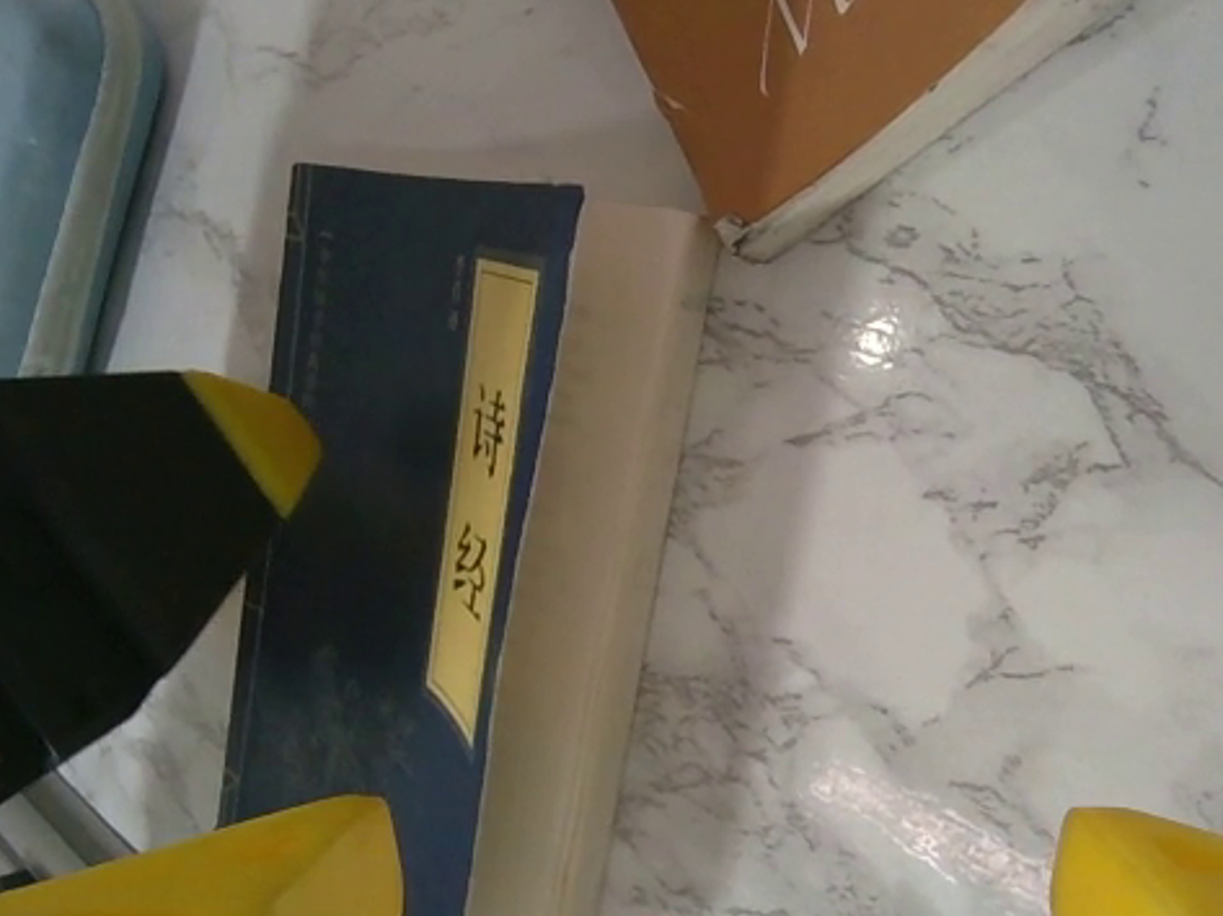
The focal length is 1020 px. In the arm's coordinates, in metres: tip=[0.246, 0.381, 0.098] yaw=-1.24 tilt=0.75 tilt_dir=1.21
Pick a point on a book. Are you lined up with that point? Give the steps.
Book: at (489, 340)
Going straight down, the gripper lands at: (1037, 703)
Error right in the picture ~ -0.097 m
Error up in the picture ~ 0.063 m
Picture right, in the arm's axes = (cos(yaw), sin(yaw)) = (cos(-1.24), sin(-1.24)) = (0.325, -0.946)
Picture up, in the arm's axes = (-sin(yaw), cos(yaw)) = (0.946, 0.325)
Move = error right * picture right + error up * picture up = -0.097 * (0.325, -0.946) + 0.063 * (0.946, 0.325) = (0.028, 0.112) m
Goal = tip + move = (0.246, 0.381) + (0.028, 0.112) = (0.274, 0.493) m
Length of the move = sqrt(0.028**2 + 0.112**2) = 0.115 m
Lined up (within 0.02 m)? 0.115 >= 0.02, so no
